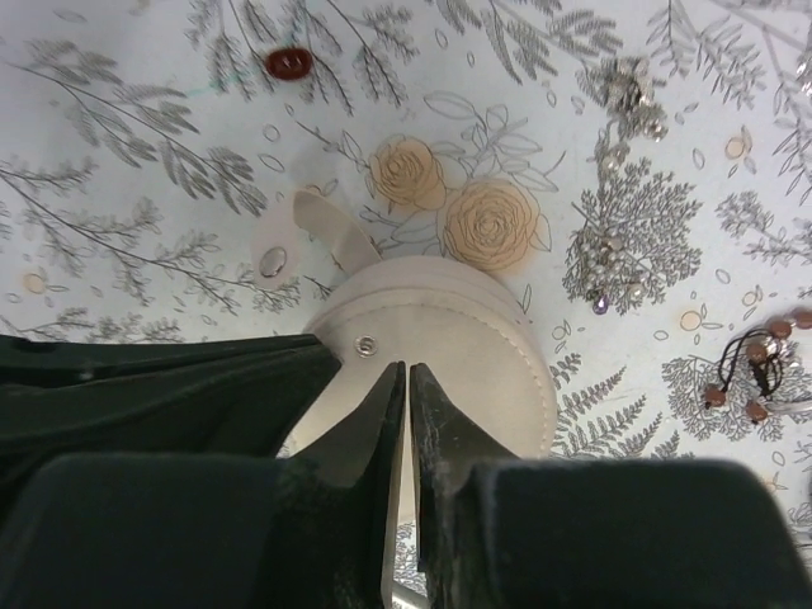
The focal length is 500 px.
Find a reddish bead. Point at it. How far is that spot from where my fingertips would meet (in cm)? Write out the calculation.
Where the fingertips would meet: pixel (408, 372), depth: about 14.9 cm
Reddish bead: pixel (286, 64), depth: about 18.4 cm
Ahead = object depth - fingertip depth = 18.4 - 14.9 = 3.5 cm
Right of the fingertips: about -4.6 cm
Down from the fingertips: about -11.0 cm
Straight-line distance = sqrt(ahead^2 + right^2 + down^2) = sqrt(3.5^2 + (-4.6)^2 + (-11.0)^2) = 12.4 cm
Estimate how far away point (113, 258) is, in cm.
21.5
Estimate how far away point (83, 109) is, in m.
0.20
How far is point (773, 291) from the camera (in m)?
0.21
